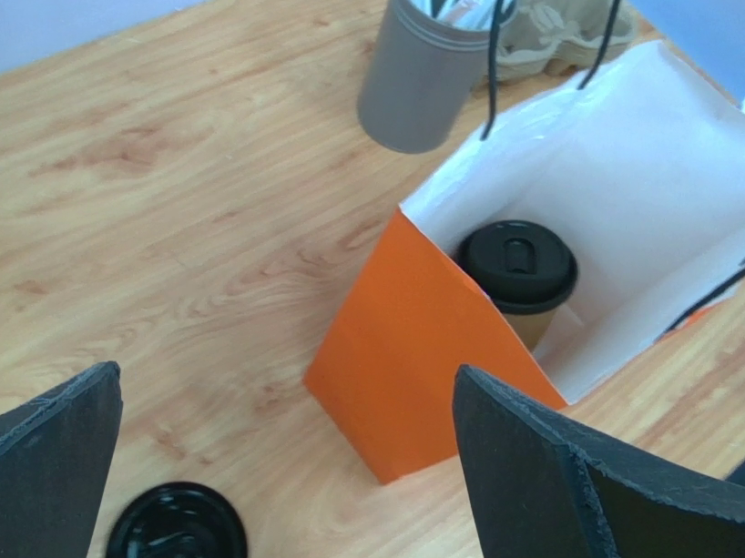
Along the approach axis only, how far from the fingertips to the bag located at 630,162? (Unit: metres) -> approx. 0.236 m
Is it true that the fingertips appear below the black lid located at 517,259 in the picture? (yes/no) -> yes
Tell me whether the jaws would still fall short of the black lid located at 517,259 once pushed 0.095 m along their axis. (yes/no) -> yes
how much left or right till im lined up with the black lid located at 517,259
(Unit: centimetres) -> right: 16.7 cm
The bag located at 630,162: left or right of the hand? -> right
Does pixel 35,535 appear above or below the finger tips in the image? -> below
